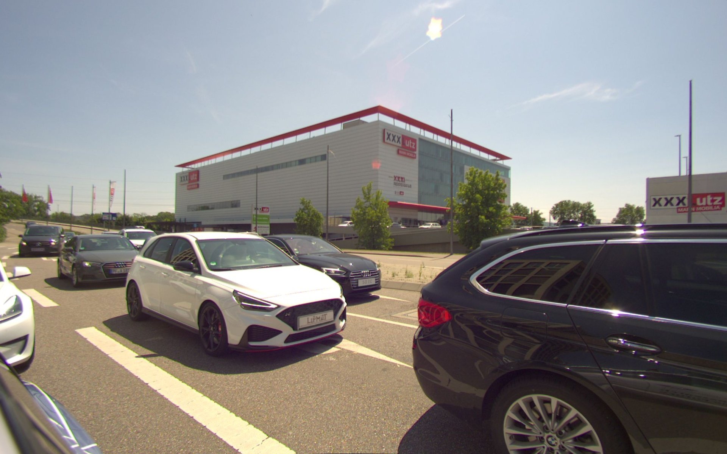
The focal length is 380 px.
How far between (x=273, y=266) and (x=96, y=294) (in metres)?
6.26

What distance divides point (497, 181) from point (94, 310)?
32053 millimetres

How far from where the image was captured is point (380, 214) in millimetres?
42472

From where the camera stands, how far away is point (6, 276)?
4.60 metres

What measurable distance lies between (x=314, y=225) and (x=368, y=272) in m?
43.8

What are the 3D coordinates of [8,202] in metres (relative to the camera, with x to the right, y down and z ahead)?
(-67.77, -4.42, 73.31)

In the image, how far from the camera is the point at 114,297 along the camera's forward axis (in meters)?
8.44

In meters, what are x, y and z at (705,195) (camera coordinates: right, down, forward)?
(25.60, -2.15, 27.81)

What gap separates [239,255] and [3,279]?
2.86 m

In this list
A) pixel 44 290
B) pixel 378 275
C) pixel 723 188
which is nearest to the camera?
pixel 378 275

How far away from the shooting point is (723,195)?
89.0 ft

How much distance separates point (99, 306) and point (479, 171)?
31.5 meters

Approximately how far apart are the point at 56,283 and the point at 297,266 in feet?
32.0

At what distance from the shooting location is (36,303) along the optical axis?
793cm

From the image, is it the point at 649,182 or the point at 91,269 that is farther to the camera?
the point at 649,182

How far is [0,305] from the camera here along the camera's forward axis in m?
3.80

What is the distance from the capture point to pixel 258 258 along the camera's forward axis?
6657 millimetres

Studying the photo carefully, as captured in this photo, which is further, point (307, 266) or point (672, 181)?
point (672, 181)

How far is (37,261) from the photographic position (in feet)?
66.1

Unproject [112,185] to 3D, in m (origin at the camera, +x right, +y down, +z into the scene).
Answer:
(-48.28, -7.66, 74.26)

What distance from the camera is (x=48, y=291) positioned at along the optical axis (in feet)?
31.4

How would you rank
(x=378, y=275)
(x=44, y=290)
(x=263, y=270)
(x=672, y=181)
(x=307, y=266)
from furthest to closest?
(x=672, y=181) → (x=44, y=290) → (x=378, y=275) → (x=307, y=266) → (x=263, y=270)

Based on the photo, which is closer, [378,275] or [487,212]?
[378,275]
